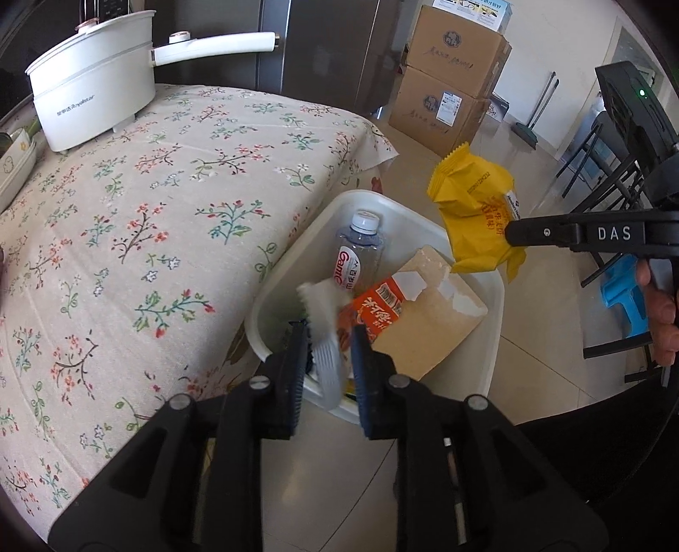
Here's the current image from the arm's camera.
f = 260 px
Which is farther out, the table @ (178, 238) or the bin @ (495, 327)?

bin

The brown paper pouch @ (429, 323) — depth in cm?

27.6

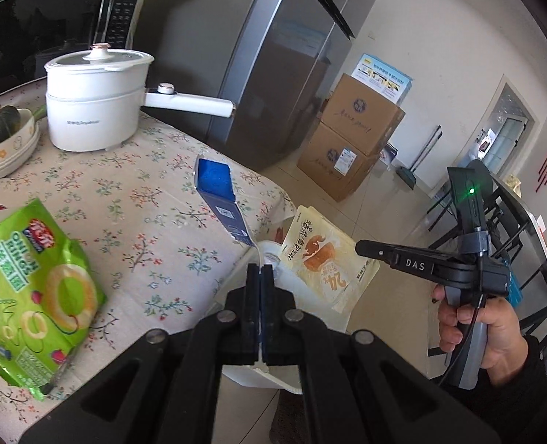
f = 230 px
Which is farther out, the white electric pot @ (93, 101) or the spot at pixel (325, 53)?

spot at pixel (325, 53)

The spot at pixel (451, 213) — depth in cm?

216.7

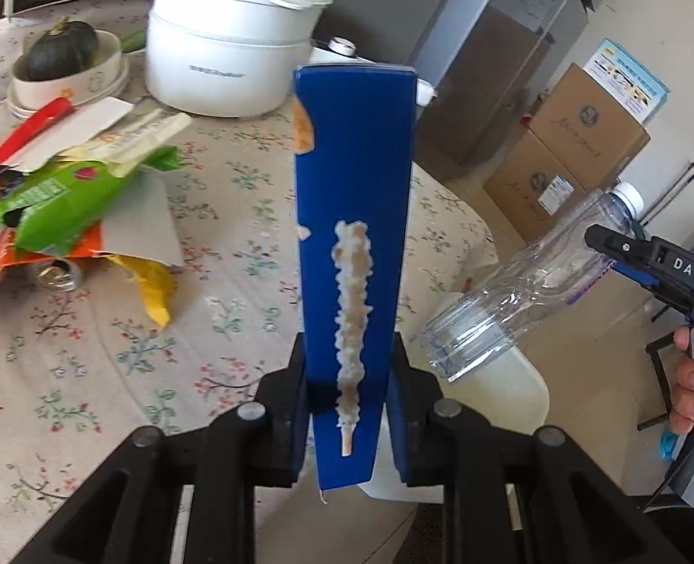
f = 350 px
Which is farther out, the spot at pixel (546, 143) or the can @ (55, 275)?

spot at pixel (546, 143)

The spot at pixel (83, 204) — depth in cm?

16.2

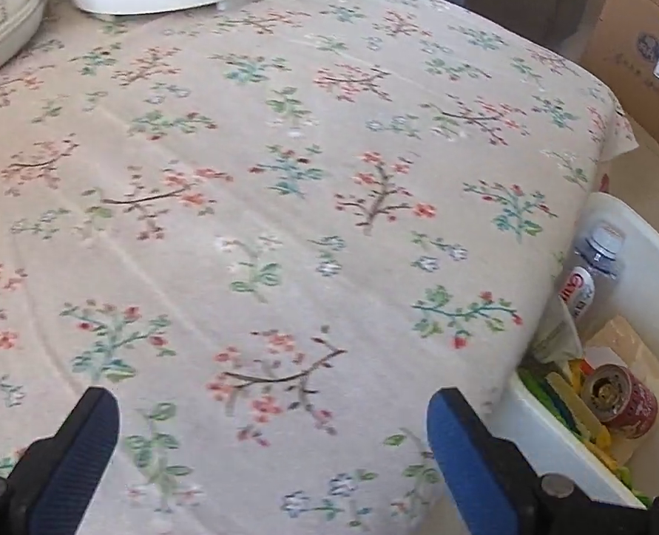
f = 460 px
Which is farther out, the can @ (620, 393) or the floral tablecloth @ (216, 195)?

can

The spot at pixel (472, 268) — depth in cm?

21.5

